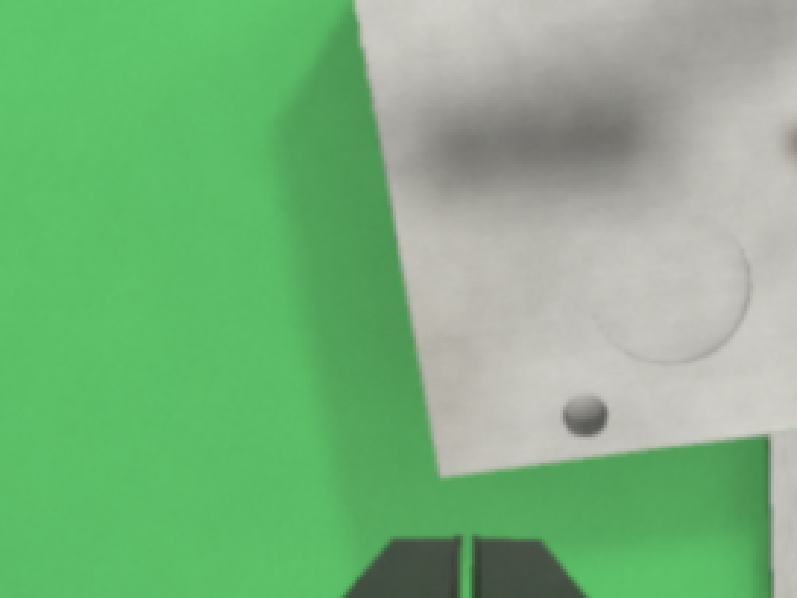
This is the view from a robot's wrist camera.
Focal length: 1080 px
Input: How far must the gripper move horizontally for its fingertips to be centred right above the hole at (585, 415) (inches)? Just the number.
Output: 2.3
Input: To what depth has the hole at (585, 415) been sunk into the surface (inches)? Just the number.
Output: 0.6
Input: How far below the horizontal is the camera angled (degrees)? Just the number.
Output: 75
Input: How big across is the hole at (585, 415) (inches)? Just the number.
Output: 0.6
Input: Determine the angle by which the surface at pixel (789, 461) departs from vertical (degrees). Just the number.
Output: 90
